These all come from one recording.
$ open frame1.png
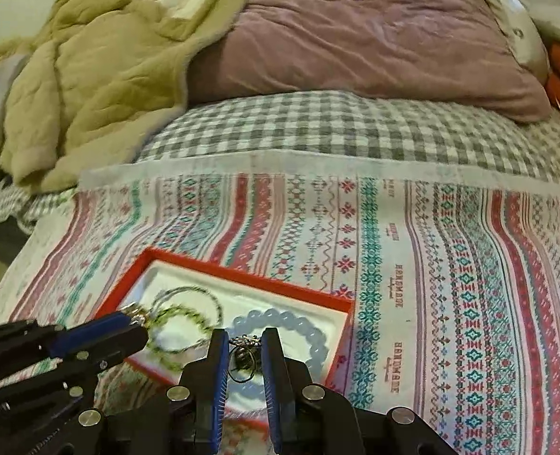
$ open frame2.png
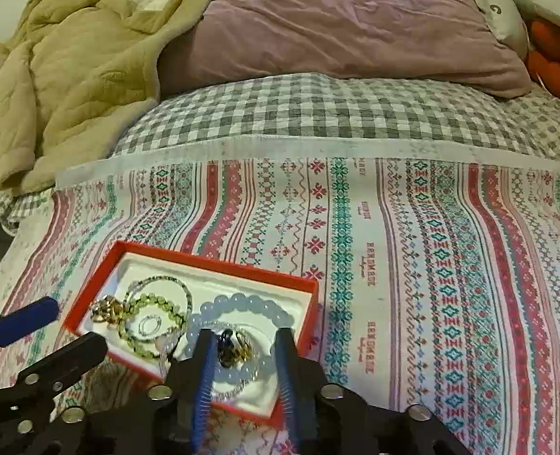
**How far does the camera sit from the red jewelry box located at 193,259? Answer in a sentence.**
Relative to the camera, the red jewelry box located at 193,259 sits at a depth of 8.1in.

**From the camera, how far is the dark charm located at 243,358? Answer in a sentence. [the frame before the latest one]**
In camera coordinates, the dark charm located at 243,358 has a depth of 6.5in.

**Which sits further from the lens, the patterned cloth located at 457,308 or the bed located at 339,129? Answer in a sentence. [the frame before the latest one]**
Comparing how far the bed located at 339,129 and the patterned cloth located at 457,308 are from the camera, the farther is the bed.

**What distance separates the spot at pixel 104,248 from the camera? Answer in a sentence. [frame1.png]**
The camera sees the spot at pixel 104,248 at a depth of 12.6in.

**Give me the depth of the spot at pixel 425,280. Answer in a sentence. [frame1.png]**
The spot at pixel 425,280 appears at a camera distance of 9.0in.

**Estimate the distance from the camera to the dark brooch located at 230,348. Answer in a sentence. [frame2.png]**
The dark brooch located at 230,348 is at a depth of 6.5in.

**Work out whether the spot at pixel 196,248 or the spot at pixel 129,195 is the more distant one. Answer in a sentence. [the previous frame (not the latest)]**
Given the spot at pixel 196,248 and the spot at pixel 129,195, the farther one from the lens is the spot at pixel 129,195.

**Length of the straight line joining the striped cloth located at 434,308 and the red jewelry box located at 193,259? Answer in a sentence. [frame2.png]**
The red jewelry box located at 193,259 lies at a distance from the striped cloth located at 434,308 of about 7.4in.

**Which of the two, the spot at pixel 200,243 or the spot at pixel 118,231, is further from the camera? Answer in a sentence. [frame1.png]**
Comparing the spot at pixel 118,231 and the spot at pixel 200,243, the more distant object is the spot at pixel 118,231.

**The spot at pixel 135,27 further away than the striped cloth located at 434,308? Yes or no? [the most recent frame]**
yes

